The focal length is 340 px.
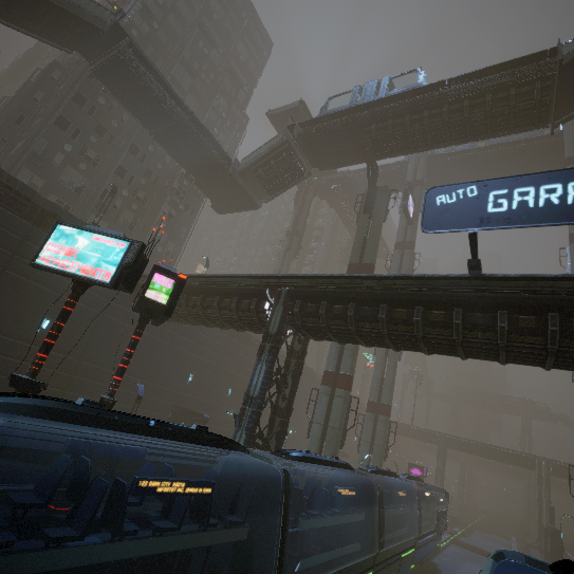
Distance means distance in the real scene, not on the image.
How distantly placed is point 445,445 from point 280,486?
199 ft

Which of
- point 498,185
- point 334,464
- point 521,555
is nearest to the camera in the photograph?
point 498,185

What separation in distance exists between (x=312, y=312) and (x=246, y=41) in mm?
54055

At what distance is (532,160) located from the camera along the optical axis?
3992 centimetres

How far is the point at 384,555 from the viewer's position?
605 inches

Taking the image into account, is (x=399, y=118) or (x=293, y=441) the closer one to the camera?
(x=399, y=118)

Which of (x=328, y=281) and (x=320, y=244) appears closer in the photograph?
(x=328, y=281)

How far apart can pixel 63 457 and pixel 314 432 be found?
63.5ft

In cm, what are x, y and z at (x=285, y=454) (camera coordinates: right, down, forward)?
(-5, 520, 1062)

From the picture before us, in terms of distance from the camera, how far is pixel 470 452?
55.8 metres

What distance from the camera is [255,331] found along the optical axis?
64.3 feet

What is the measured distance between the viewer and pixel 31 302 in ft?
62.0

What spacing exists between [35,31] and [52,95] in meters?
10.6

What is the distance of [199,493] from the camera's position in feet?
20.7

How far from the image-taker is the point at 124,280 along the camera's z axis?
380 inches

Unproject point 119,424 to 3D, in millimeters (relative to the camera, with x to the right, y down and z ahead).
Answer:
(-2929, 2401, 5892)

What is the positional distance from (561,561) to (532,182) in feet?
33.3

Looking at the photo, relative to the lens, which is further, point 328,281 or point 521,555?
point 521,555

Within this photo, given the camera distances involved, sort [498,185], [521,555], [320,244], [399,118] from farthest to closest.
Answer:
[320,244], [521,555], [399,118], [498,185]

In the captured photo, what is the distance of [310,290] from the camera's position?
51.6ft

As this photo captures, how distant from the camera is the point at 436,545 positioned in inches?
1018

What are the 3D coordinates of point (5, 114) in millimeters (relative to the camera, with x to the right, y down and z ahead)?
(-26256, -16080, 30755)

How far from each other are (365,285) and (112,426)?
1130 cm
